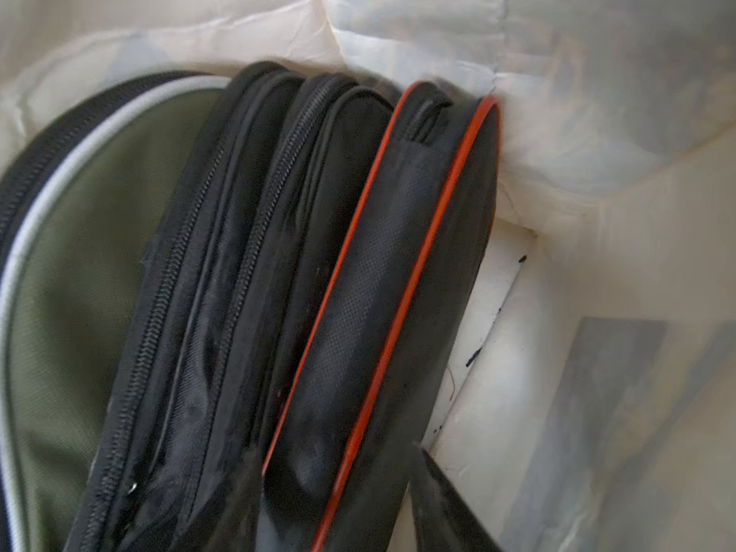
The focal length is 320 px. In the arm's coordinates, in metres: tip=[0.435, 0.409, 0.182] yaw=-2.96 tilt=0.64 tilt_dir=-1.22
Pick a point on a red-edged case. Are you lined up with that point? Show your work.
Red-edged case: at (378, 301)
Spot straight below the gripper: (335, 459)
Error right in the picture ~ 0.013 m
Error up in the picture ~ 0.045 m
Picture right, in the arm's axes = (cos(yaw), sin(yaw)) = (cos(-2.96), sin(-2.96)) = (-0.984, -0.181)
Picture up, in the arm's axes = (-sin(yaw), cos(yaw)) = (0.181, -0.984)
Move = error right * picture right + error up * picture up = 0.013 * (-0.984, -0.181) + 0.045 * (0.181, -0.984) = (-0.005, -0.047) m
Target = tip + move = (0.435, 0.409) + (-0.005, -0.047) = (0.430, 0.362) m
Length of the move = sqrt((-0.005)**2 + (-0.047)**2) = 0.047 m
Lined up (within 0.02 m)? 0.047 >= 0.02, so no
